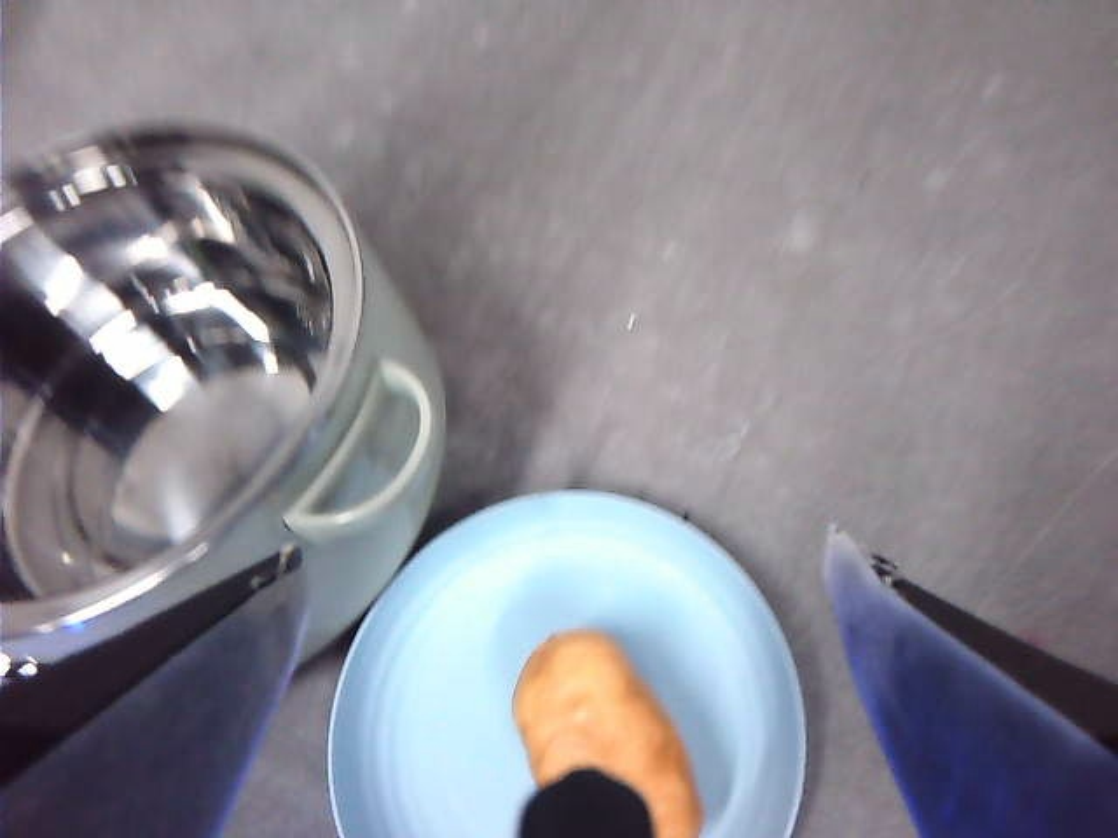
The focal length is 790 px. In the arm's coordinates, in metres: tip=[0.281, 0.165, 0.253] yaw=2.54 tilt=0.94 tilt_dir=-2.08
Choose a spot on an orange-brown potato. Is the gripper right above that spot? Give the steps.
Orange-brown potato: at (584, 707)
Where the gripper would land: (628, 778)
Gap right in the picture ~ -0.014 m
Gap up in the picture ~ 0.016 m
Picture right, in the arm's axes = (cos(yaw), sin(yaw)) = (cos(2.54), sin(2.54)) = (-0.824, 0.566)
Picture up, in the arm's axes = (-sin(yaw), cos(yaw)) = (-0.566, -0.824)
Move = gap right * picture right + gap up * picture up = -0.014 * (-0.824, 0.566) + 0.016 * (-0.566, -0.824) = (0.002, -0.021) m
Target = tip + move = (0.281, 0.165) + (0.002, -0.021) = (0.283, 0.144) m
Distance to move = sqrt(0.002**2 + (-0.021)**2) = 0.021 m
Lined up (within 0.02 m)? 0.021 >= 0.02, so no
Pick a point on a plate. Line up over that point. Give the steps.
Plate: at (428, 760)
Where the gripper would land: (628, 778)
Gap right in the picture ~ -0.004 m
Gap up in the picture ~ -0.040 m, ignoring height (the point only appears above the landing spot because of the viewpoint)
Picture right, in the arm's axes = (cos(yaw), sin(yaw)) = (cos(2.54), sin(2.54)) = (-0.824, 0.566)
Picture up, in the arm's axes = (-sin(yaw), cos(yaw)) = (-0.566, -0.824)
Move = gap right * picture right + gap up * picture up = -0.004 * (-0.824, 0.566) + (-0.040) * (-0.566, -0.824) = (0.026, 0.031) m
Target = tip + move = (0.281, 0.165) + (0.026, 0.031) = (0.307, 0.196) m
Distance to move = sqrt(0.026**2 + 0.031**2) = 0.040 m
Lined up already (within 0.02 m)? 0.040 >= 0.02, so no
